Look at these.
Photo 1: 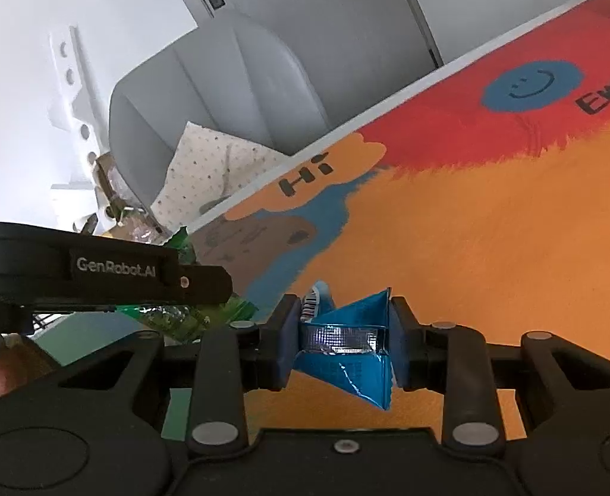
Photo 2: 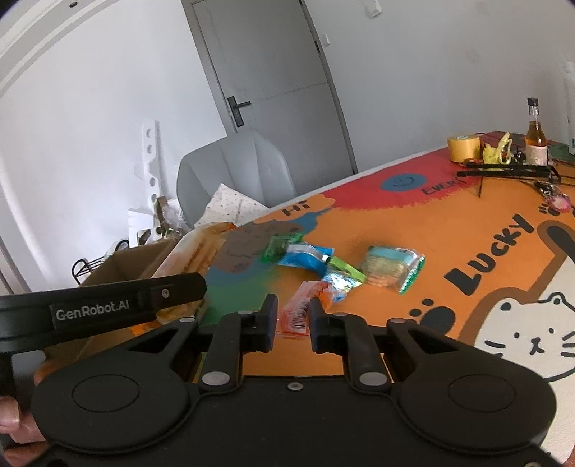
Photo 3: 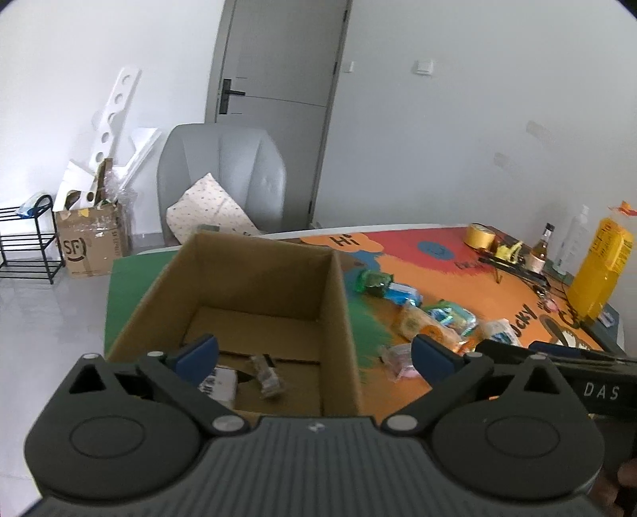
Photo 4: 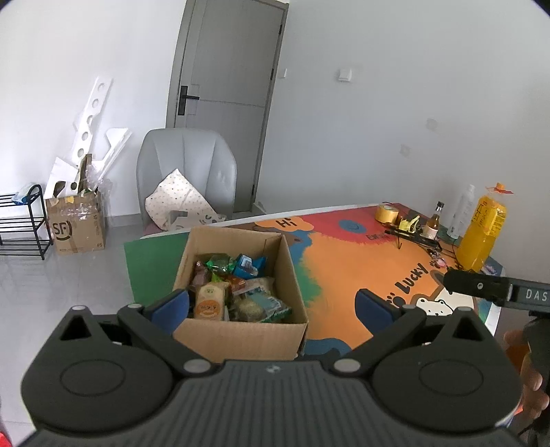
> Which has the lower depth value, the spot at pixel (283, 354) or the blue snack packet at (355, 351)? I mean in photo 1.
spot at pixel (283, 354)
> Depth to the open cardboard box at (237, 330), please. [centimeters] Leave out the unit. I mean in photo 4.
25.6
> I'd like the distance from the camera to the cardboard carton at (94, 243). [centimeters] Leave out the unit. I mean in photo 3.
130.4
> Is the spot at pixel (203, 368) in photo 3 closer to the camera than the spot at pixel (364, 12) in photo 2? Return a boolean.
true
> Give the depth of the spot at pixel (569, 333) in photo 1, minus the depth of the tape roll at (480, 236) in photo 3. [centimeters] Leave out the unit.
-52.2
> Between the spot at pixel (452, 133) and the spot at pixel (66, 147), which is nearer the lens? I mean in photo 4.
spot at pixel (452, 133)
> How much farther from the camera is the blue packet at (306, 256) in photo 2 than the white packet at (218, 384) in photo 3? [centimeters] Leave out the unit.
10.9
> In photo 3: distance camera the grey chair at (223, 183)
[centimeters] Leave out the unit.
103.5
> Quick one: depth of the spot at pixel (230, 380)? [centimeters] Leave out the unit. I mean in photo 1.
7.7
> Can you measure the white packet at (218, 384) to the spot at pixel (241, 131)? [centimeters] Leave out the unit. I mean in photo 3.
103.4
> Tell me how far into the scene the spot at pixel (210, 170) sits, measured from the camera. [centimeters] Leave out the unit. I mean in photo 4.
116.8
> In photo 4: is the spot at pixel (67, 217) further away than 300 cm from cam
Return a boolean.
false
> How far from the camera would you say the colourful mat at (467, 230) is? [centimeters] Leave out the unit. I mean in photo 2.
30.1
